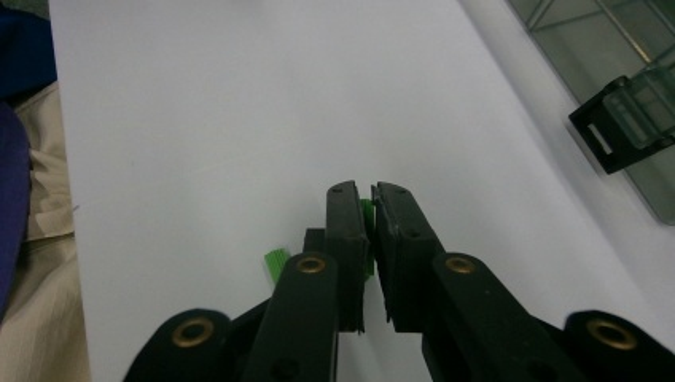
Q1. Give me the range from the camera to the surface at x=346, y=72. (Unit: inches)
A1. 6 in

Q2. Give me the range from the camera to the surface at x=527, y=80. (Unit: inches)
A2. 6 in

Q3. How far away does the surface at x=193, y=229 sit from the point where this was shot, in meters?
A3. 0.12 m

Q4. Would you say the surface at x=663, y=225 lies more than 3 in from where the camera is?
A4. yep

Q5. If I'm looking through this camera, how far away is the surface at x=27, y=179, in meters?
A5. 0.20 m

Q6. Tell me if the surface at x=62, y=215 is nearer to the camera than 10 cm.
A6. nope

